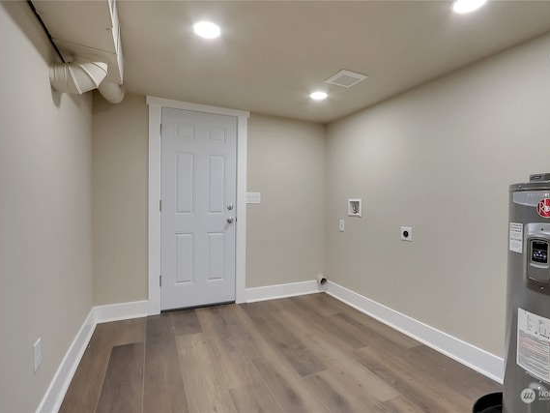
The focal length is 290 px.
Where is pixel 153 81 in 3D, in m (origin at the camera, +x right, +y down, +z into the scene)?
(-1.04, -1.07, 2.48)

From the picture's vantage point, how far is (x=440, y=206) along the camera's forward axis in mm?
2239

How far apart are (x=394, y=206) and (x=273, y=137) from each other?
160 centimetres

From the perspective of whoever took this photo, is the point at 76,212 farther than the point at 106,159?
No

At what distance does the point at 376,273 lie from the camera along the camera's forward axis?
113 inches

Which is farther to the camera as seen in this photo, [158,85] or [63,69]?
[158,85]

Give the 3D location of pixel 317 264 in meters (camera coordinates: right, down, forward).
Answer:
(0.55, 0.75, 3.69)

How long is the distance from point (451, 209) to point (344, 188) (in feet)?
4.44

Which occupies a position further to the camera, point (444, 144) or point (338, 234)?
point (338, 234)

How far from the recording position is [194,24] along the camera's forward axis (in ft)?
5.50

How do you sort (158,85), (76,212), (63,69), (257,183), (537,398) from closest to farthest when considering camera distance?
(537,398) < (63,69) < (76,212) < (158,85) < (257,183)

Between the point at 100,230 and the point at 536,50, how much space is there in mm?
3567

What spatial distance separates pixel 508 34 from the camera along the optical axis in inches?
65.4

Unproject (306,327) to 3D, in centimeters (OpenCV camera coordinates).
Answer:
(30, 112, 264)

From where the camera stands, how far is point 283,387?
1.79 metres

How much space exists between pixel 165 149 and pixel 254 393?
230 cm

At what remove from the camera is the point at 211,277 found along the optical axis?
314 cm

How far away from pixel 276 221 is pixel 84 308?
6.62 feet

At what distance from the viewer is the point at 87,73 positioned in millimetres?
1692

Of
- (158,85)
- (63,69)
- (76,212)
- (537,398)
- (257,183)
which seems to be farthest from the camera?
(257,183)

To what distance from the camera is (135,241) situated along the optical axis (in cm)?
286

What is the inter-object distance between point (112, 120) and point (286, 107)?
5.62ft

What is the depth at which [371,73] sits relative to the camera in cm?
222
